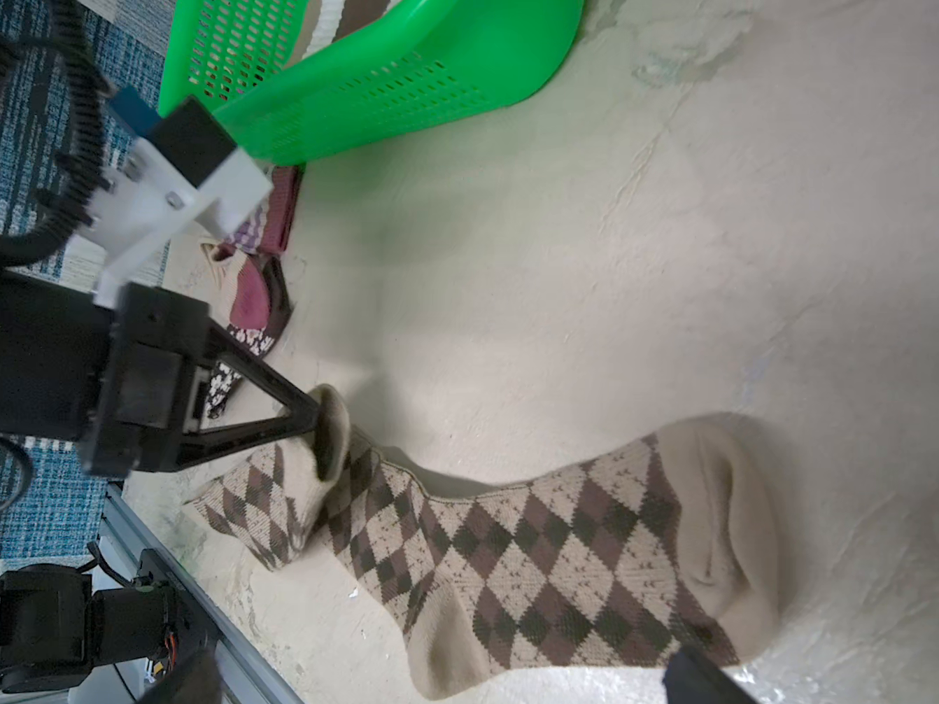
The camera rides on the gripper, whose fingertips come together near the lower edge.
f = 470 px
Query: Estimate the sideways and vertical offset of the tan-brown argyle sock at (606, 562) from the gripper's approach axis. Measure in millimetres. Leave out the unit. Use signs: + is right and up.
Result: 67, -52
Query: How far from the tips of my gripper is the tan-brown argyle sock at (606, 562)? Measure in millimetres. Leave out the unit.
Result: 123
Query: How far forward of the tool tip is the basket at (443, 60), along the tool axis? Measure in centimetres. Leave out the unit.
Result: 19.8
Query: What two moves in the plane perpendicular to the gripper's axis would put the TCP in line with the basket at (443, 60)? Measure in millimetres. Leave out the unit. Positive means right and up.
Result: -2, 126
